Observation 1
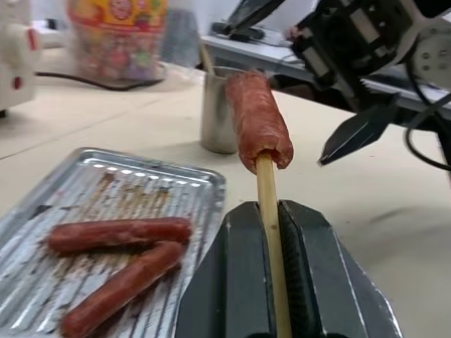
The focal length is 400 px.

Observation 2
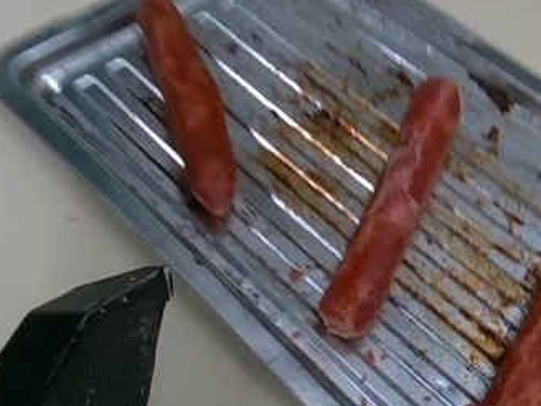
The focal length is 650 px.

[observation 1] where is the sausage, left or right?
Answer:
left
